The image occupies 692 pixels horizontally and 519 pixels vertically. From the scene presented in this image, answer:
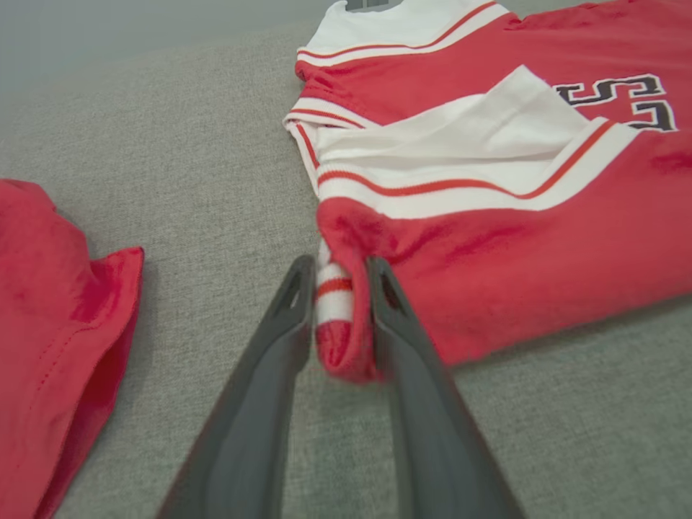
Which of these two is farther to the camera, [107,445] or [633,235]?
[633,235]

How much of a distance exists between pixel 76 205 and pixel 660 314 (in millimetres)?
281

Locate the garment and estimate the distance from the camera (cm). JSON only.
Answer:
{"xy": [553, 217], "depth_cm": 15.1}

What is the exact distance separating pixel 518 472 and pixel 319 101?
0.197 metres

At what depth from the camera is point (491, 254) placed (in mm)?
141

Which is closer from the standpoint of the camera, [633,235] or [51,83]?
[633,235]

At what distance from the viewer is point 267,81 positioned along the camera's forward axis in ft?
0.807

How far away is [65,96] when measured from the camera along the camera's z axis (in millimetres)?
279

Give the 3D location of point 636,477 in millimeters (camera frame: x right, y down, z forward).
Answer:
(93, 70, 114)

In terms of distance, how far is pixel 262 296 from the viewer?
0.150 meters

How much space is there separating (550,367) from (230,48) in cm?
32.6

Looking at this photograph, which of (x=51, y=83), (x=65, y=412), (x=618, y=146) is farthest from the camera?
(x=51, y=83)

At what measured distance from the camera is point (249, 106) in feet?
0.747

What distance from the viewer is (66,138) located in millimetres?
231

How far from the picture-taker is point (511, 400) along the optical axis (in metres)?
0.126

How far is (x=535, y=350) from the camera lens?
134 mm

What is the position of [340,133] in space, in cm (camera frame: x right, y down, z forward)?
(-0.3, -6.0, 16.7)

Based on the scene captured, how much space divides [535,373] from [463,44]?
0.218 meters
